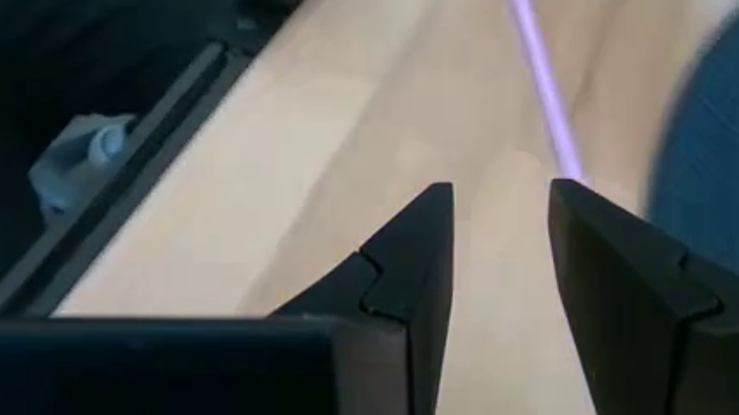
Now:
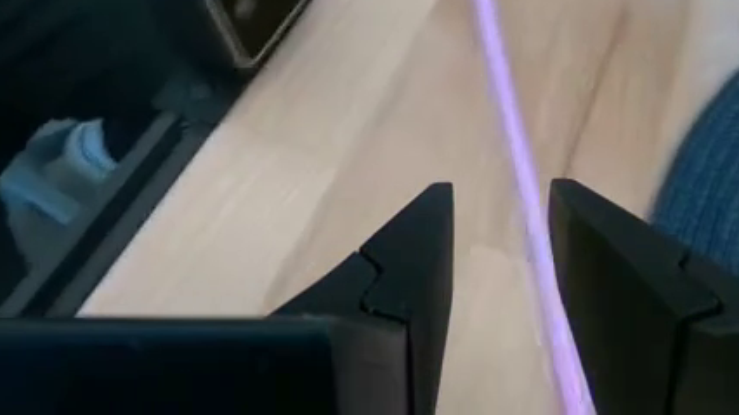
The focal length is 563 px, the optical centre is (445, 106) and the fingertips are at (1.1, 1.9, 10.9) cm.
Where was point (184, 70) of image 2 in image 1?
[230, 5]
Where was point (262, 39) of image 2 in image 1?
out of view
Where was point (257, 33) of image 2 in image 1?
out of view
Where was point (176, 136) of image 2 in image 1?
[221, 62]
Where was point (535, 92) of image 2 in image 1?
[554, 28]
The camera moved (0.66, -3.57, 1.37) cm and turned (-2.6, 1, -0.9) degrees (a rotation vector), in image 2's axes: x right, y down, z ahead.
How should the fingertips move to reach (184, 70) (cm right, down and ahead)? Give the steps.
Match in image 1: (230, 5)
Lens distortion: small
With the camera's turn undone = (230, 5) rotated by (2.6, -1, 0.9) degrees = (218, -26)
Shift in y = -26 - 70 = -96 px
Pixels from centre = -26 - 106 = -132 px
Depth = (focal length × move down - pixels from centre × move ahead) / shift = (563 × (-3.57) - (-132) × 1.37) / (-96) = (-2009.91 - (-180.84)) / (-96) = -1829.07 / (-96) = 19.1 cm
Right of the camera = (x - centre x) × depth / focal length = (184 - 445) × 19.1 / 563 = -8.9 cm
Down from the camera = (y - centre y) × depth / focal length = (70 - 106) × 19.1 / 563 = -1.2 cm
From the fingertips = (right, down, depth) - fingertips = (-8.9, -1.2, 19.1) - (1.1, 1.9, 10.9) = (-10.0, -3.1, 8.2) cm
Is that point where the fingertips would close? no
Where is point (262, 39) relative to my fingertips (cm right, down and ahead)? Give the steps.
Match in image 1: out of view, so can't triangulate
Depth ≈ 19.0 cm
Right of the camera = (x - centre x) × depth / focal length = (262 - 445) × 19.0 / 563 = -6.2 cm
Down from the camera = (y - centre y) × depth / focal length = (39 - 106) × 19.0 / 563 = -2.3 cm
From the fingertips = (right, down, depth) - fingertips = (-6.2, -2.3, 19.0) - (1.1, 1.9, 10.9) = (-7.3, -4.2, 8.1) cm
Is that point where the fingertips would close? no
